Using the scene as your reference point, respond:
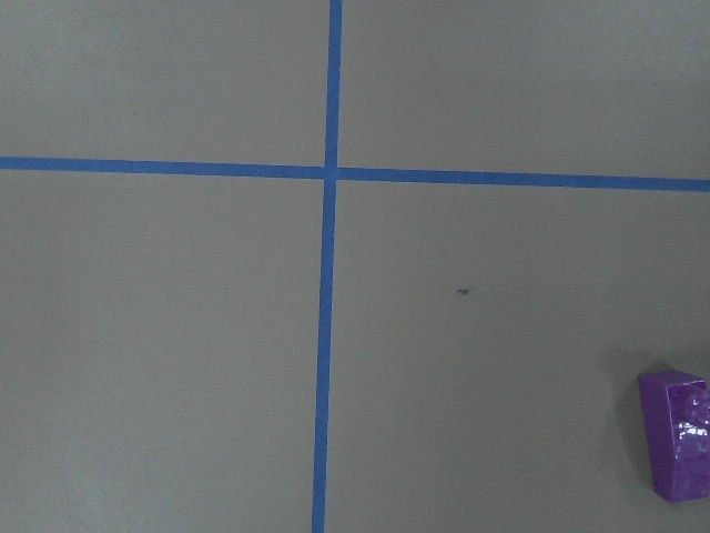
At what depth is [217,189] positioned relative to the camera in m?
0.41

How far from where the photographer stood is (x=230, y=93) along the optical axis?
409 millimetres

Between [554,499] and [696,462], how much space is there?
0.10 m

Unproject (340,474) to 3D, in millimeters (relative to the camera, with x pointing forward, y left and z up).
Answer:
(405, 12, -161)

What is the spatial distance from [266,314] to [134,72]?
21.9 cm

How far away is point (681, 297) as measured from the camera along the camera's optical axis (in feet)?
1.33

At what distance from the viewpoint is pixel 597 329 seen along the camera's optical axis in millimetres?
405

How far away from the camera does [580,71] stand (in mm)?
408

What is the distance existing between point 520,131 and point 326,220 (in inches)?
6.64

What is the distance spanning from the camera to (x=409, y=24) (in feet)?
1.34

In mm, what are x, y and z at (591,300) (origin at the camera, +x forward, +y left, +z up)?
(406, -186, -24)

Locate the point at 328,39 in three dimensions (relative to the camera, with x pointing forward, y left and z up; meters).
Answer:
(0.409, 0.021, 0.182)

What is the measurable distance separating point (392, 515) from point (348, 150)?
0.29 metres

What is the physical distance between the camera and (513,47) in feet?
1.34

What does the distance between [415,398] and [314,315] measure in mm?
102

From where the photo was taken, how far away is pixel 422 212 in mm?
407

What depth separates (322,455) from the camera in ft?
1.33

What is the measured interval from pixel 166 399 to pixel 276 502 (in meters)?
0.12
